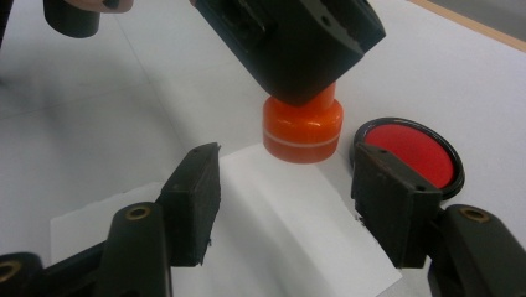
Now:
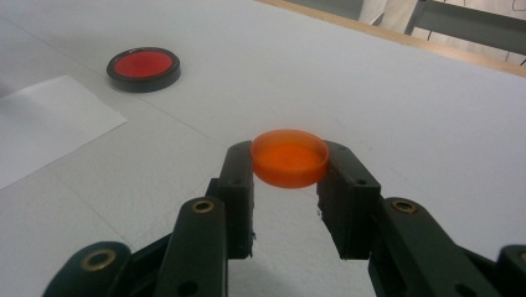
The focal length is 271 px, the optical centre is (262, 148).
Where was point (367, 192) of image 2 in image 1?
on the gripper
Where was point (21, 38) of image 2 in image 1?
[230, 56]
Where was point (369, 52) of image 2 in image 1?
out of view
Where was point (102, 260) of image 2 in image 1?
on the gripper
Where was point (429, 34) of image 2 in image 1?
out of view
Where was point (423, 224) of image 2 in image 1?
on the gripper
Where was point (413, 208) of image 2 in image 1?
on the gripper
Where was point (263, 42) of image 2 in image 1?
out of view
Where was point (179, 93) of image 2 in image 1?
hidden
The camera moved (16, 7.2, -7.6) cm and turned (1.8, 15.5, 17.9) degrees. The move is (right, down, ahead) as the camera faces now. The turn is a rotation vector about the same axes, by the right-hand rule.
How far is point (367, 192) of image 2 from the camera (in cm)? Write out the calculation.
In image 1: it moves with the camera, so can't triangulate
Depth by eye ≈ 6.9 cm
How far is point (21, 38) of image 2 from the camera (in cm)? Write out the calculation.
In image 1: (230, 56)
Lens distortion: small
Without the rotation = (230, 56) rotated by (-1.8, -15.5, -17.9) degrees = (125, 85)
Parallax in x = 125 − 21 = 104 px
Pixels from centre = 125 − 262 = -137 px
Depth = (focal length × move right − pixels from centre × move ahead) ÷ parallax = (271 × 16 − (-137) × (-7.6)) ÷ 104 = (4336 − 1041.2) ÷ 104 = 3294.8 ÷ 104 = 31.7 cm
